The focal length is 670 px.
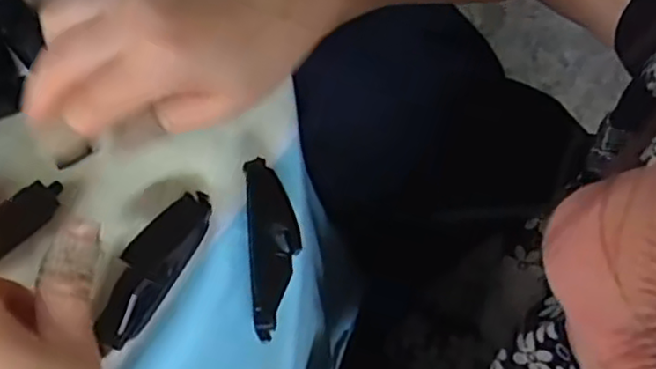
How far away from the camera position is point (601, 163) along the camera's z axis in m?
0.354

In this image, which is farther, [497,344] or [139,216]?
[497,344]

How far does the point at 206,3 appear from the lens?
272mm

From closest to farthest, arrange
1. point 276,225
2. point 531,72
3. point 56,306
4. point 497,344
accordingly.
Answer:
point 56,306 → point 276,225 → point 497,344 → point 531,72

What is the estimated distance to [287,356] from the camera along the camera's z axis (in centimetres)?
29.7

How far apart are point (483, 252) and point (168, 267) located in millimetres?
249

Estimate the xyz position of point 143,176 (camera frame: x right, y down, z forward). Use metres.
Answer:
(-0.090, -0.004, 0.321)

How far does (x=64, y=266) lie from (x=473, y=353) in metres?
0.286

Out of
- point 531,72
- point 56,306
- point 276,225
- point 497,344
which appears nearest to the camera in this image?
point 56,306

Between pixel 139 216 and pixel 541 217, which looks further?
pixel 541 217

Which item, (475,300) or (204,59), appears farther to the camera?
(475,300)

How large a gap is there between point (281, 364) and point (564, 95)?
113.4 cm

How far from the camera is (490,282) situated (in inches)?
18.19

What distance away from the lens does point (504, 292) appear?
455 mm

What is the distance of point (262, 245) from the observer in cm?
30.0

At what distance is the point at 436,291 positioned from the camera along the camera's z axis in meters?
0.477

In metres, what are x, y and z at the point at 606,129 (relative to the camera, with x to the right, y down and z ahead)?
(0.137, -0.027, 0.336)

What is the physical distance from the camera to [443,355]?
44.6 centimetres

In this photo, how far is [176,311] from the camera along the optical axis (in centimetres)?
30.4

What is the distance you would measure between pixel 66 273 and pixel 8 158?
0.328ft

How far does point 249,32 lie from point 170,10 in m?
0.033

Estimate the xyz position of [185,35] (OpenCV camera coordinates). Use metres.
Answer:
(-0.056, -0.059, 0.258)

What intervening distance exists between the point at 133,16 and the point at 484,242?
11.74 inches
